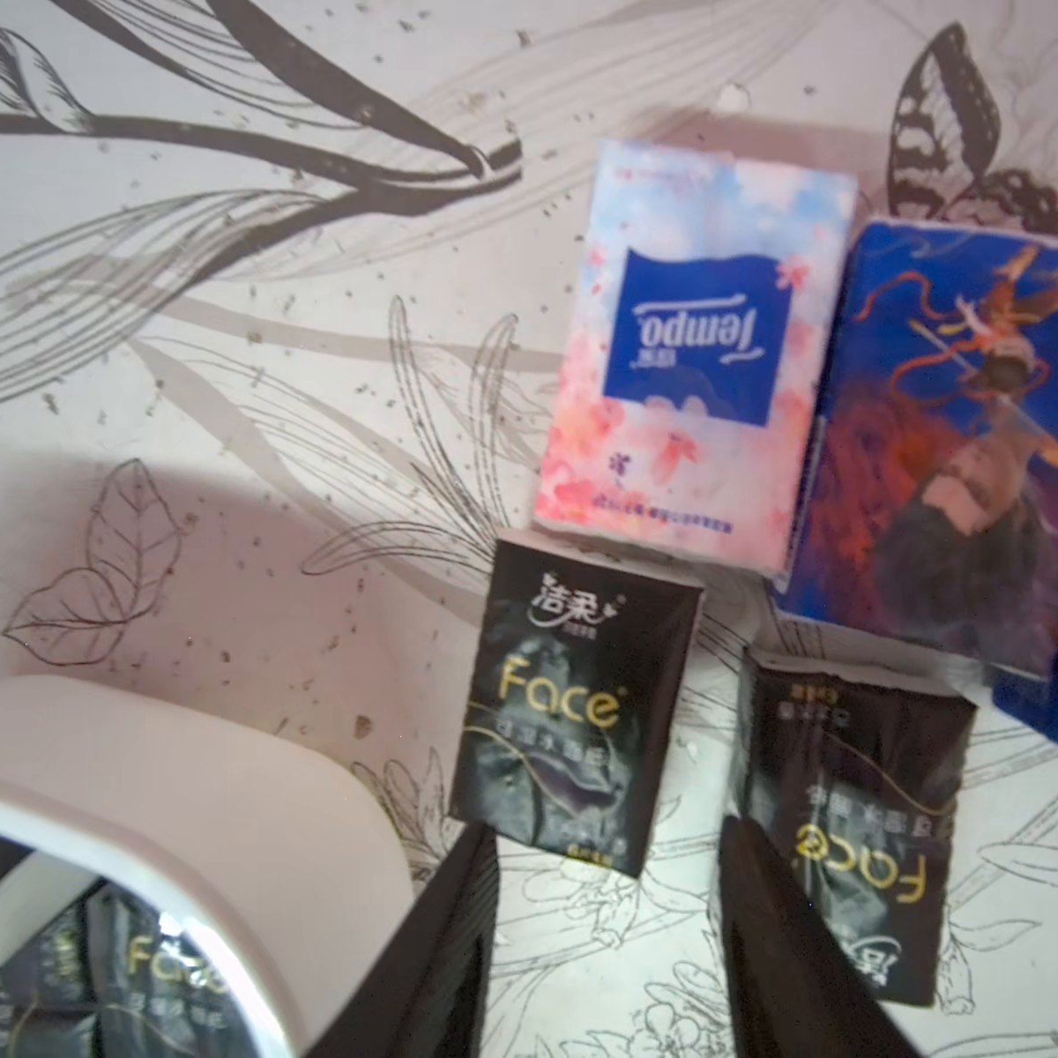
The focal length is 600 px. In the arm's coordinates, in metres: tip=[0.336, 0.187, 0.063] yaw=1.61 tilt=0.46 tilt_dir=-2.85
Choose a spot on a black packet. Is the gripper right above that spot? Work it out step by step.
Black packet: at (585, 637)
Spot straight below the gripper: (633, 770)
Error right in the image: about -0.010 m
Error up in the image: about 0.026 m
Image right, in the arm's axes = (cos(yaw), sin(yaw)) = (cos(1.61), sin(1.61)) = (-0.039, 0.999)
Image up, in the arm's axes = (-sin(yaw), cos(yaw)) = (-0.999, -0.039)
Move = error right * image right + error up * image up = -0.010 * (-0.039, 0.999) + 0.026 * (-0.999, -0.039) = (-0.026, -0.011) m
Target = tip + move = (0.336, 0.187) + (-0.026, -0.011) = (0.310, 0.176) m
Distance to move = sqrt((-0.026)^2 + (-0.011)^2) = 0.028 m
Lined up (within 0.02 m)? 0.028 >= 0.02, so no
